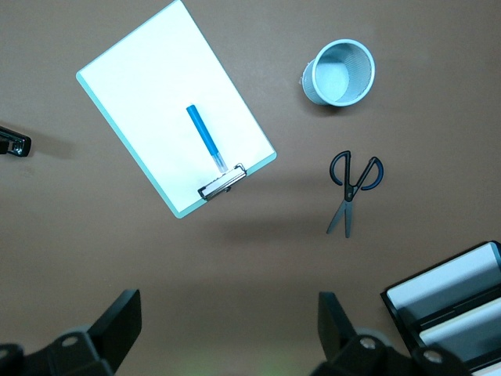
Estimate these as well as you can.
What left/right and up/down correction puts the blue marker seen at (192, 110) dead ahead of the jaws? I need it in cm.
9 to the left / 15 up
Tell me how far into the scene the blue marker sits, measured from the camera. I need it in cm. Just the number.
51
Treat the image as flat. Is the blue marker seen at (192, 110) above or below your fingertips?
above
